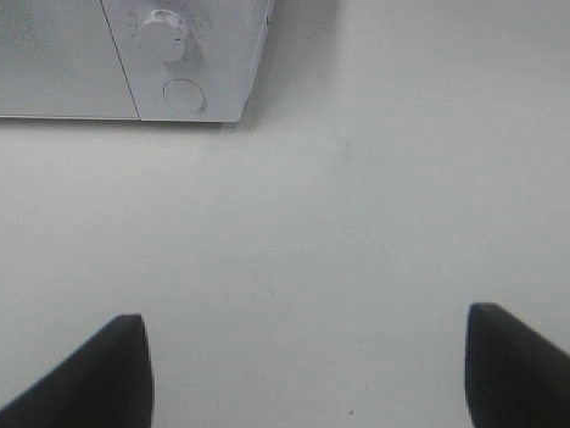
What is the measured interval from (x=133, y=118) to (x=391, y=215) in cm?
24.6

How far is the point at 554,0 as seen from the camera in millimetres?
690

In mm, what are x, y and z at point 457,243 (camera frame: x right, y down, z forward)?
(130, 22, 457)

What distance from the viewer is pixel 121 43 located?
0.487 meters

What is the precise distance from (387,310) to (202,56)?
0.246 m

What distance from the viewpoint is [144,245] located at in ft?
1.526

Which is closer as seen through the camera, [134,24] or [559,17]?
[134,24]

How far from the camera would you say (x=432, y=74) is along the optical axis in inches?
23.71

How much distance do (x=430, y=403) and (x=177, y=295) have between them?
0.604 ft

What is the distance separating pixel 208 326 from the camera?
41.7 cm

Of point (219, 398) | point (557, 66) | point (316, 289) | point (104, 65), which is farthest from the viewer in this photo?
point (557, 66)

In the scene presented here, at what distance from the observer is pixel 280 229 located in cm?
47.1

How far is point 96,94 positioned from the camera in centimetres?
52.9

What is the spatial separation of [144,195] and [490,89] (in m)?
0.341

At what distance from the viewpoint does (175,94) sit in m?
0.518

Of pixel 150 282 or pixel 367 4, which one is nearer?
pixel 150 282

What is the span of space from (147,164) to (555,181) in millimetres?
343

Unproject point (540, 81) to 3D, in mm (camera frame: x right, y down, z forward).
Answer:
(250, -130, 591)

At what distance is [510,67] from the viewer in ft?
1.992

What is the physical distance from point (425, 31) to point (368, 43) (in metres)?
0.068

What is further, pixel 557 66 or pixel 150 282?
pixel 557 66

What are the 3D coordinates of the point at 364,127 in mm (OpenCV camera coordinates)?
(73, -79, 551)

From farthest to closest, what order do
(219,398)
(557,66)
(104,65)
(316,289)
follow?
1. (557,66)
2. (104,65)
3. (316,289)
4. (219,398)
